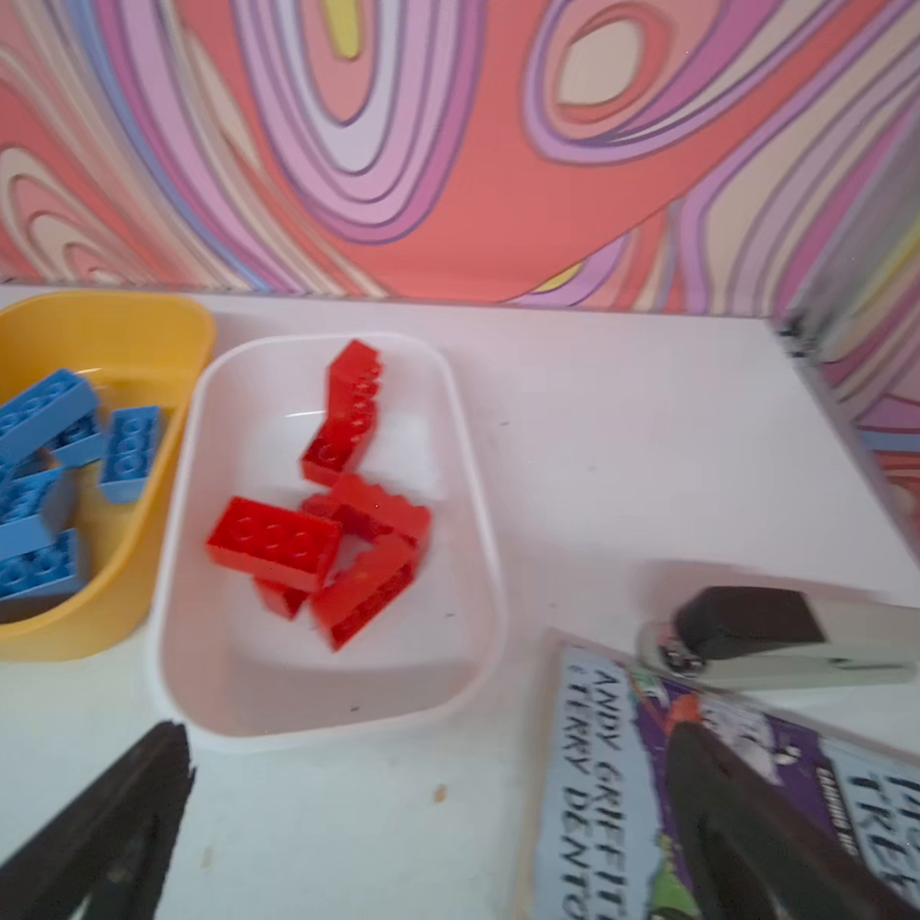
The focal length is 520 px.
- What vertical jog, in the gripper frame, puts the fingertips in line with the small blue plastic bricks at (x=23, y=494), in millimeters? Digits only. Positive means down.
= 74
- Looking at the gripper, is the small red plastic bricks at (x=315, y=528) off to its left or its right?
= left
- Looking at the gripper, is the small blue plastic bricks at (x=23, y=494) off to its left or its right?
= left
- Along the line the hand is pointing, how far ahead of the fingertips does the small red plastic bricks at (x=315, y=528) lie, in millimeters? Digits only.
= 169
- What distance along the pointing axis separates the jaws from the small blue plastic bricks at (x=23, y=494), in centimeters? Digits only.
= 21.1
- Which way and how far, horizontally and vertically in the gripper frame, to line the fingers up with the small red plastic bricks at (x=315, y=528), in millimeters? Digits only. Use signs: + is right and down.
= [-54, 69]
